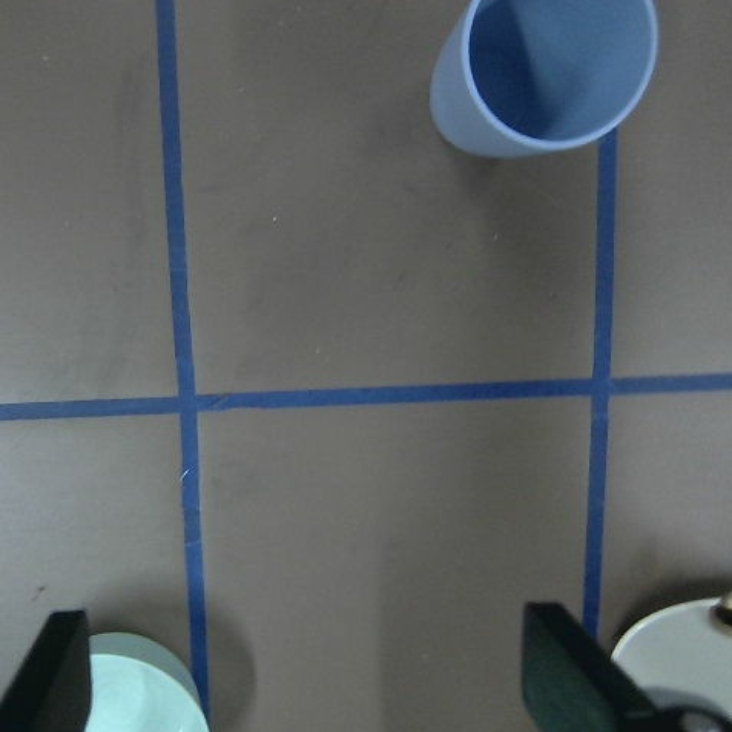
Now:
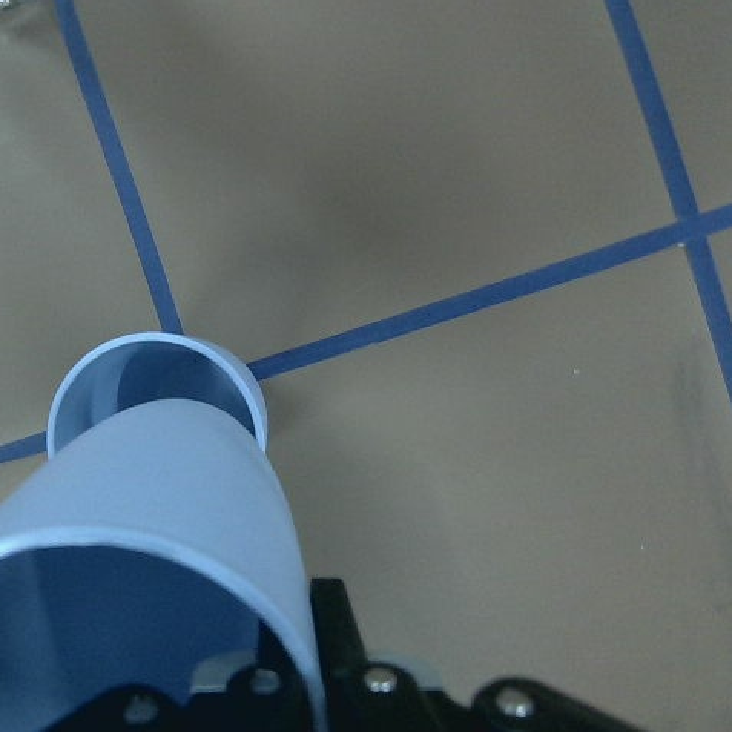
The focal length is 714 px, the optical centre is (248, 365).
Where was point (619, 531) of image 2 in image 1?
[50, 205]
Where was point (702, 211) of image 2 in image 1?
out of view
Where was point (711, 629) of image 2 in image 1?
[105, 304]
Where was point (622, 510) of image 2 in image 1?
[56, 187]
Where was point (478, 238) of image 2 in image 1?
out of view
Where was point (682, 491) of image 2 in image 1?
[105, 184]
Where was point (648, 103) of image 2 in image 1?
out of view
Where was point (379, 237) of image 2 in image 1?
out of view
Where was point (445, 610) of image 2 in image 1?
out of view
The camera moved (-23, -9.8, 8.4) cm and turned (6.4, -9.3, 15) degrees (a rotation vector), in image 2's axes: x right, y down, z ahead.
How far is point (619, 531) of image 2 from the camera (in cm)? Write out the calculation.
Same point in image 1: (50, 205)
Lens distortion: small
With the camera's turn undone = (50, 205) rotated by (-6.4, 9.3, -15) degrees = (149, 329)
Parallax in x = 149 − 619 = -470 px
Pixels from centre = 149 − 248 = -99 px
Depth = (focal length × move right − pixels from centre × move ahead) / parallax = (714 × (-23) − (-99) × 8.4) / (-470) = (-16422 − (-831.6)) / (-470) = -15590.4 / (-470) = 33.2 cm
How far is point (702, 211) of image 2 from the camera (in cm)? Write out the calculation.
Same point in image 1: out of view, so can't triangulate
Depth by eye ≈ 31.7 cm
